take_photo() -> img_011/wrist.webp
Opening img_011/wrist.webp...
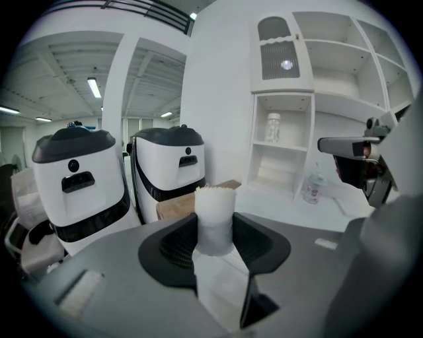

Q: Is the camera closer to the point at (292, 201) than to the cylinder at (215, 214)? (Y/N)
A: N.
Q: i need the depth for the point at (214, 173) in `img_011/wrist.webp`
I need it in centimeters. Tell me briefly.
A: 101.9 centimeters, roughly.
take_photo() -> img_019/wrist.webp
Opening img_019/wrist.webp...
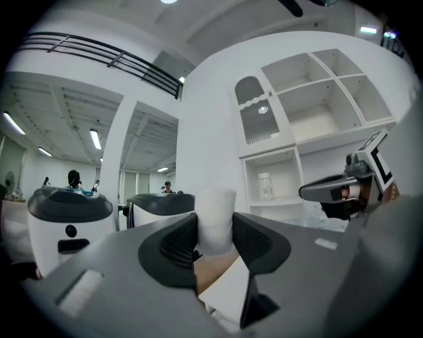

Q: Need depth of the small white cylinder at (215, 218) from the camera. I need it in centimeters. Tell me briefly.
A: Somewhere near 8.4 centimeters.
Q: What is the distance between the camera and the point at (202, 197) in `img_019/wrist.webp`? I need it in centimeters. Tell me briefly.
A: The point at (202, 197) in `img_019/wrist.webp` sits about 9.4 centimeters away.
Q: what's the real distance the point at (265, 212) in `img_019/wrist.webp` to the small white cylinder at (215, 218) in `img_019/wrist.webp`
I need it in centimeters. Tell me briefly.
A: approx 70.7 centimeters
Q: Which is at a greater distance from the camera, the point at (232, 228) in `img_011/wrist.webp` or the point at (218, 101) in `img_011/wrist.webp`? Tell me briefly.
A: Looks like the point at (218, 101) in `img_011/wrist.webp`.
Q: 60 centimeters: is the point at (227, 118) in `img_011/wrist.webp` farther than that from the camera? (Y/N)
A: Y.
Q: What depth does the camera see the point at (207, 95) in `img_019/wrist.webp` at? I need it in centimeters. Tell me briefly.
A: Somewhere near 120.5 centimeters.
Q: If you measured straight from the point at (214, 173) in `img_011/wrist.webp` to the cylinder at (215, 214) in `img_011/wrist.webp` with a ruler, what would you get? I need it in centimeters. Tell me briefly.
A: Around 93.4 centimeters, point to point.
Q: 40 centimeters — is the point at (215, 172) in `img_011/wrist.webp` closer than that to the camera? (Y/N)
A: N.
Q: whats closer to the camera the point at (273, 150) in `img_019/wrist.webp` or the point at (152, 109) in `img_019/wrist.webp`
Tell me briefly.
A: The point at (273, 150) in `img_019/wrist.webp` is in front.
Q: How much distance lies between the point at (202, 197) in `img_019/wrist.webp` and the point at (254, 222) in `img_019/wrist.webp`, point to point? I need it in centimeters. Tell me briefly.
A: About 5.2 centimeters, straight-line.
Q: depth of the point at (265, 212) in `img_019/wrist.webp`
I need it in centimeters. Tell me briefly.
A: The depth is 61.5 centimeters.
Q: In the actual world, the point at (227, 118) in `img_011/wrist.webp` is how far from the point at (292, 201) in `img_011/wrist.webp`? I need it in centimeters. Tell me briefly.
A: Just about 77.1 centimeters.
